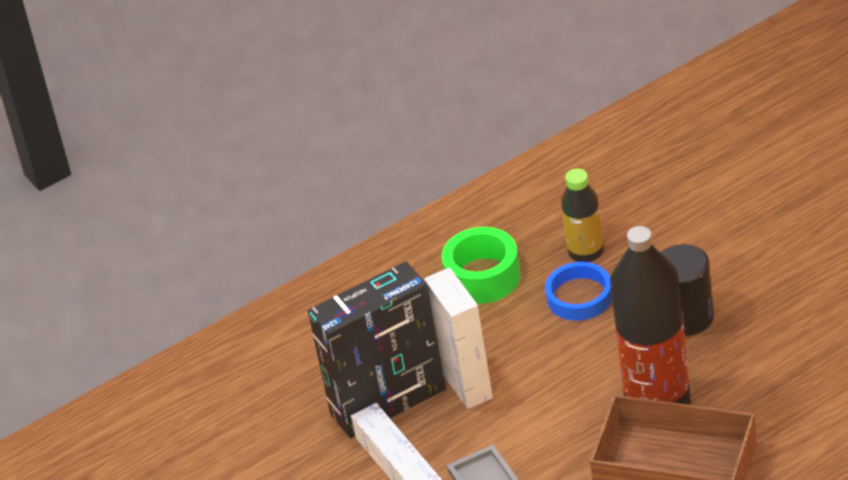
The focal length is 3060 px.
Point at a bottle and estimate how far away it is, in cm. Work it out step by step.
Position in the image: (649, 323)
Edges: (615, 320), (681, 313)
Apparent size = √((681 - 615)² + (320 - 313)²) = 66 px
Real size ≈ 8.5 cm
Distance from the camera = focal length · real size / apparent size = 3060 · 8.5 / 66 = 394.1 cm
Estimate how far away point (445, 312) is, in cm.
401.5
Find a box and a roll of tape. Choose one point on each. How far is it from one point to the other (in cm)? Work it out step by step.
Box: pixel (378, 346), depth ≈ 402.8 cm
Roll of tape: pixel (484, 248), depth ≈ 431.0 cm
Offset in the image plane ≈ 19.4 cm
Depth offset = 431.0 - 402.8 = 28.2 cm
Straight-line distance = √(offset in the image plane² + depth offset²) = √(19.4² + 28.2²) = 34.2 cm
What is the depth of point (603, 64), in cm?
569.9
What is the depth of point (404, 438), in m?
4.03
